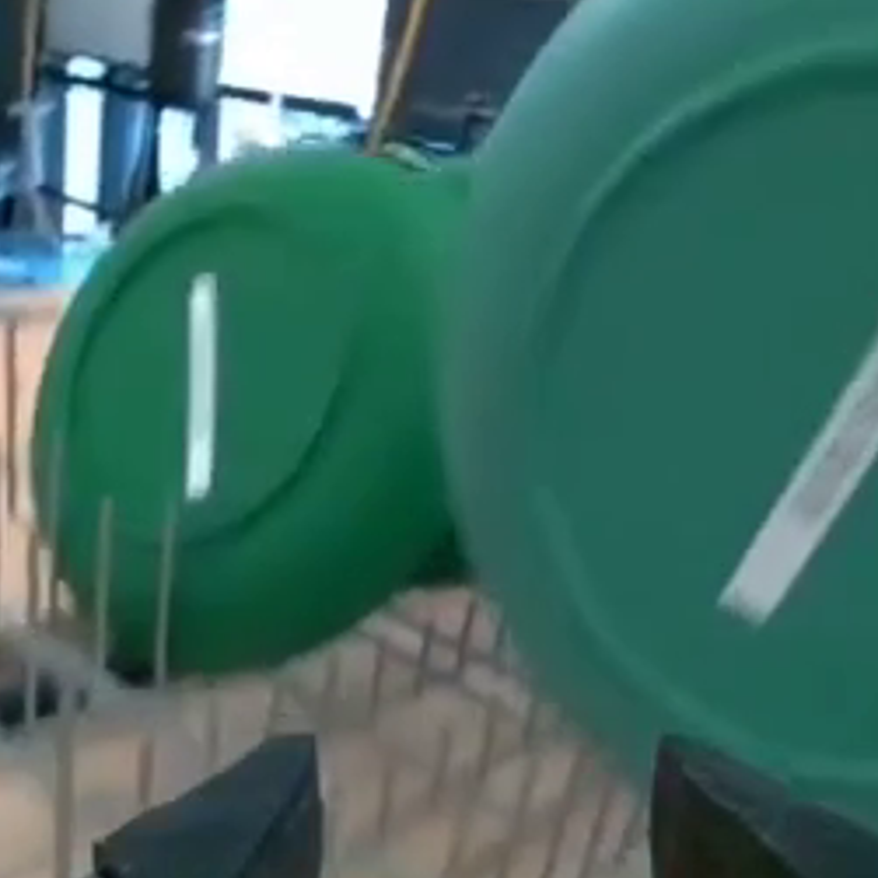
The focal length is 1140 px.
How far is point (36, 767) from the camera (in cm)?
50.0
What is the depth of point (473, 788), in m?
0.519
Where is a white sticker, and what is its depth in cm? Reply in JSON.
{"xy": [208, 281], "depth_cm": 47.4}
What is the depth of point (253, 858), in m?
0.079
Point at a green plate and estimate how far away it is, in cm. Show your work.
Location: (299, 515)
Endpoints: (235, 668), (252, 157)
Span in the image = sqrt((252 - 235)**2 + (668 - 157)**2) = 511 px
Real span ~ 21.5 cm
Distance from the camera = focal length * real span / span in the image = 1140 * 21.5 / 511 = 48.0 cm
